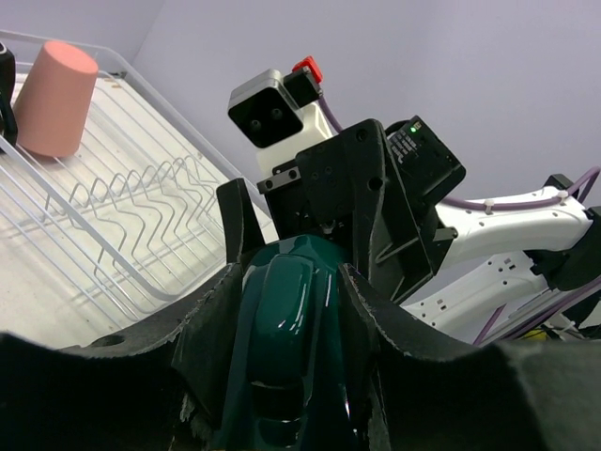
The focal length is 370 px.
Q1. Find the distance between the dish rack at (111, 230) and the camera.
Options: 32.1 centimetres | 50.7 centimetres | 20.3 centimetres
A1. 50.7 centimetres

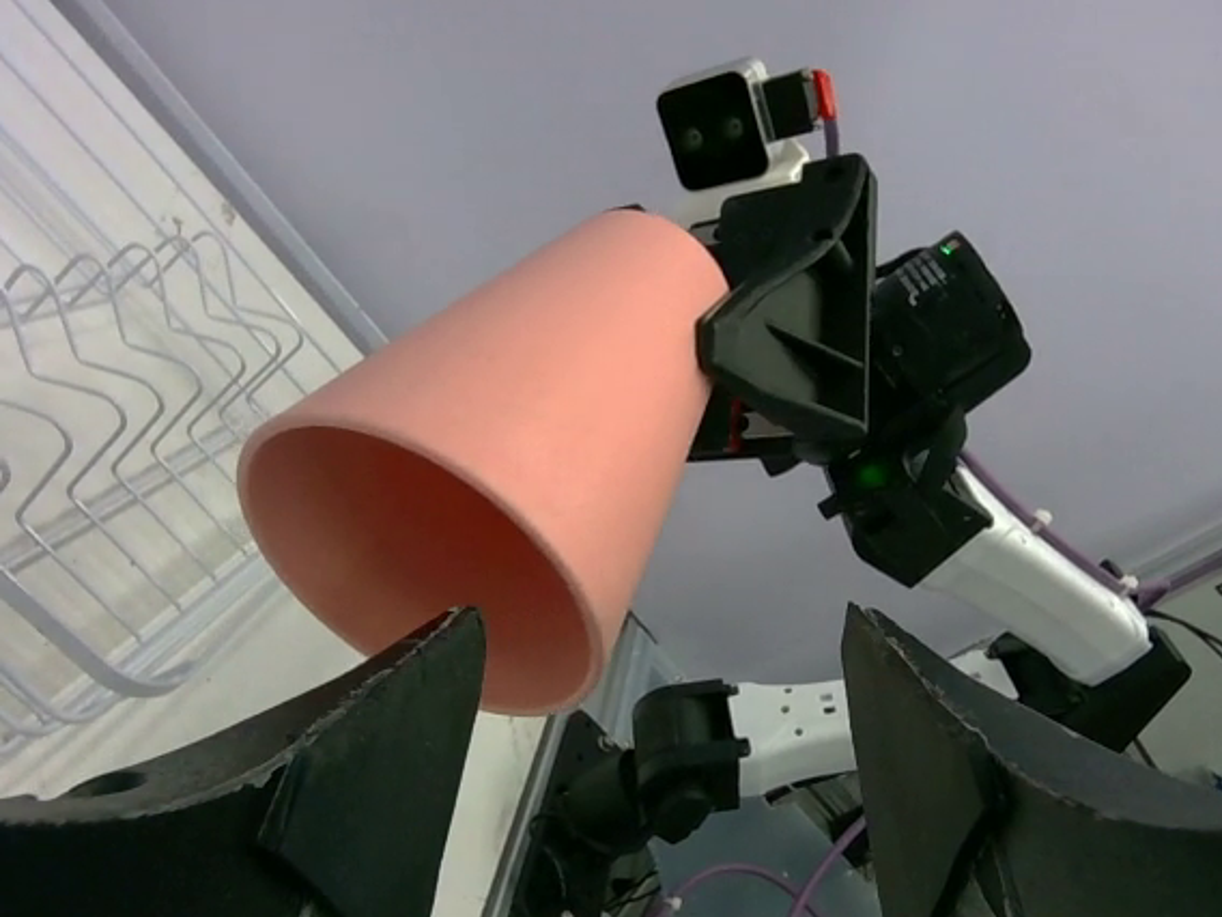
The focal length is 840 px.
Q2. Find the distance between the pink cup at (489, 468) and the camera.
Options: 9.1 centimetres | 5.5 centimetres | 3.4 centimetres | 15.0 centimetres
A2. 15.0 centimetres

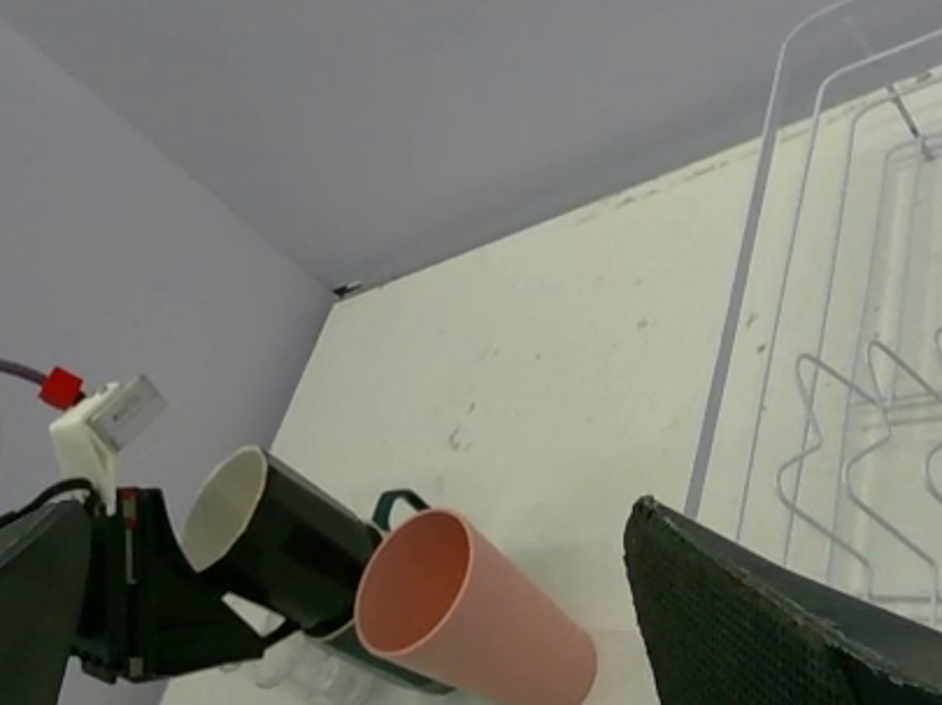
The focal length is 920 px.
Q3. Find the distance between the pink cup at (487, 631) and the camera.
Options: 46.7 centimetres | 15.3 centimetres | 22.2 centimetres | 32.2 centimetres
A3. 46.7 centimetres

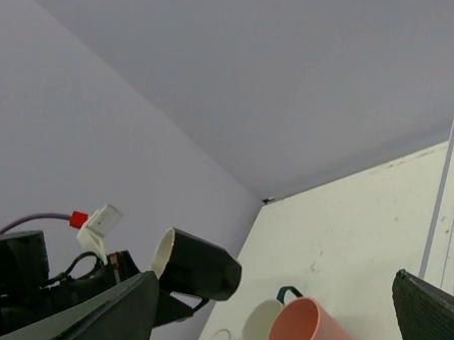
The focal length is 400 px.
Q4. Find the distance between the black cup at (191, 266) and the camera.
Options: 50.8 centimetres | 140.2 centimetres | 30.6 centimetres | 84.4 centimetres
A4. 50.8 centimetres

